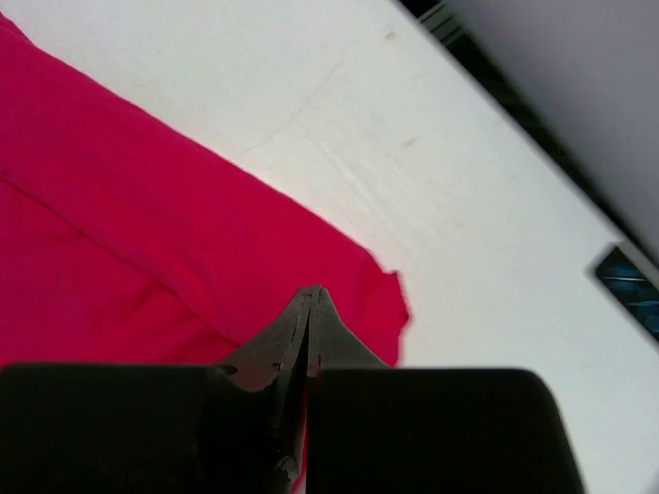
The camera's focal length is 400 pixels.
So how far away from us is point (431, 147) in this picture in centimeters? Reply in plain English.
Maybe 27.0 centimetres.
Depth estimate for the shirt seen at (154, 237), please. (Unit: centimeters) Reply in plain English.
Estimated at 22.0 centimetres.
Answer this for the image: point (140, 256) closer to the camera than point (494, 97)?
Yes
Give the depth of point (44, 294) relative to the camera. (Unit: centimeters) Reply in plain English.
That's 21.3 centimetres.
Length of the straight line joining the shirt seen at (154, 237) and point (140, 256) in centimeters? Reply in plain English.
I'd say 1.3 centimetres.
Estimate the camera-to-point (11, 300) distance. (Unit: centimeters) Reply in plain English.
Looks like 21.1 centimetres.
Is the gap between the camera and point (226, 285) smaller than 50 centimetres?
Yes
